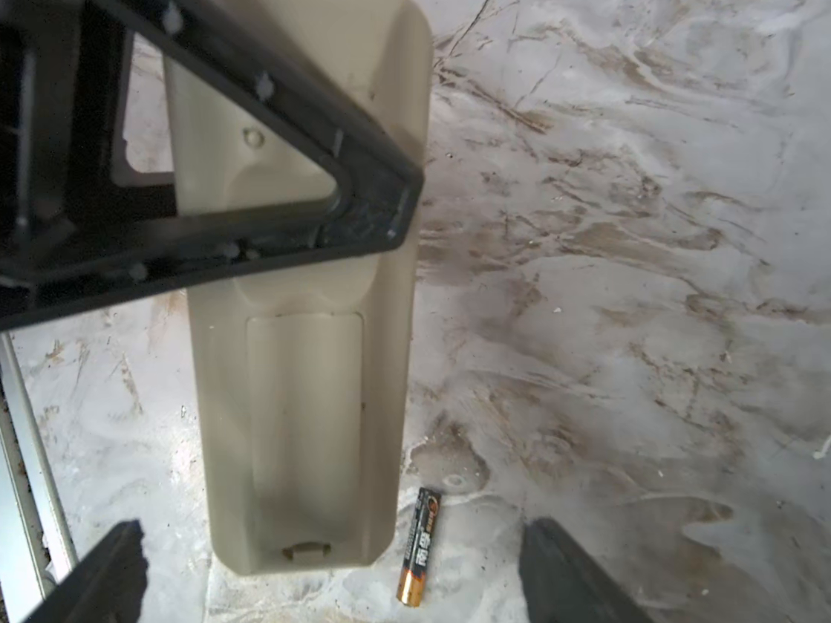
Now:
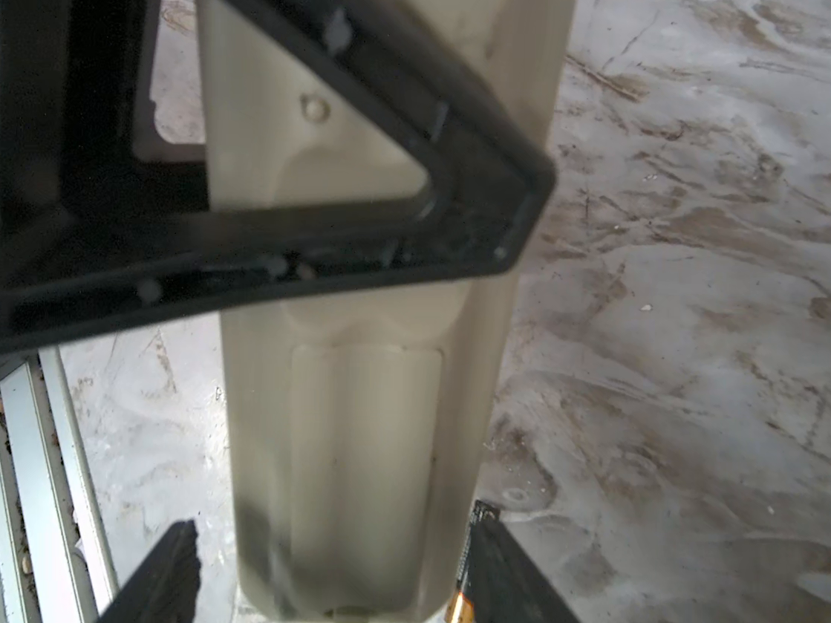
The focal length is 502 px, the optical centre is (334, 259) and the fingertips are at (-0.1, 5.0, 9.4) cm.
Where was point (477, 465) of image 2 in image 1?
[400, 433]
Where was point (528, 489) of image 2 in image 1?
[465, 475]
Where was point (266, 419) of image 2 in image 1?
[229, 381]
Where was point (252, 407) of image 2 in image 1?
[217, 373]
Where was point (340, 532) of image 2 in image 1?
[294, 471]
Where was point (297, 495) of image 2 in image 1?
[256, 440]
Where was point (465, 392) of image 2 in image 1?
[383, 348]
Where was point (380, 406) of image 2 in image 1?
[318, 364]
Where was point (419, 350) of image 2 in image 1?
[343, 315]
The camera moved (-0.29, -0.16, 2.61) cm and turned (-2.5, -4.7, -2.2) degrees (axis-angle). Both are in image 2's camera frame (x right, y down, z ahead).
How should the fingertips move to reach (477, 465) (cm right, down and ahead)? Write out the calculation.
Same point in image 1: (400, 433)
Lens distortion: small
Corrected for the turn = (400, 433) rotated by (2.5, 4.7, 2.2) degrees = (435, 414)
Shift in y = 414 − 465 = -51 px
Pixels from centre = 414 − 259 = 155 px
Depth = (focal length × move down − pixels from centre × move ahead) / shift = (502 × (-0.16) − 155 × 2.61) / (-51) = (-80.32 − 404.55) / (-51) = -484.87 / (-51) = 9.5 cm
Right of the camera ≈ 2.7 cm
Down from the camera ≈ 3.6 cm
From the fingertips = (right, down, depth) − fingertips = (2.7, 3.6, 9.5) − (-0.1, 5.0, 9.4) = (2.8, -1.4, 0.1) cm
Is that point where the fingertips would close? maybe
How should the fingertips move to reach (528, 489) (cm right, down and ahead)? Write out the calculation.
Same point in image 1: (465, 475)
Lens distortion: small
Corrected for the turn = (465, 475) rotated by (2.5, 4.7, 2.2) degrees = (499, 460)
Shift in x = 499 − 528 = -29 px
Pixels from centre = 499 − 334 = 165 px
Depth = (focal length × move right − pixels from centre × move ahead) / shift = (502 × (-0.29) − 165 × 2.61) / (-29) = (-145.58 − 430.65) / (-29) = -576.23 / (-29) = 19.9 cm
Right of the camera ≈ 7.7 cm
Down from the camera ≈ 8.6 cm
From the fingertips = (right, down, depth) − fingertips = (7.7, 8.6, 19.9) − (-0.1, 5.0, 9.4) = (7.8, 3.6, 10.5) cm
Is that point where the fingertips would close? no
